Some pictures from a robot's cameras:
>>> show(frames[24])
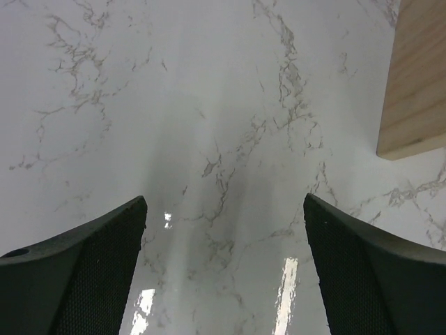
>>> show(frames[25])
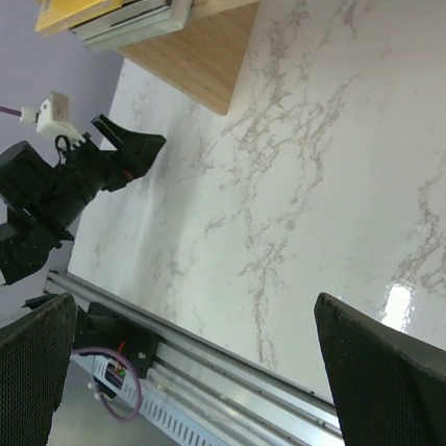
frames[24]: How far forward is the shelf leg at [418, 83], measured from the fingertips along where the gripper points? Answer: For the fingertips to be even with the shelf leg at [418, 83], the arm must advance 7.1 cm.
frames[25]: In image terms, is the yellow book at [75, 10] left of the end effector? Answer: yes
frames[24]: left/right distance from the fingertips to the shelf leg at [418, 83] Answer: The lateral move that lines the hand up with the shelf leg at [418, 83] is 12.5 cm right.
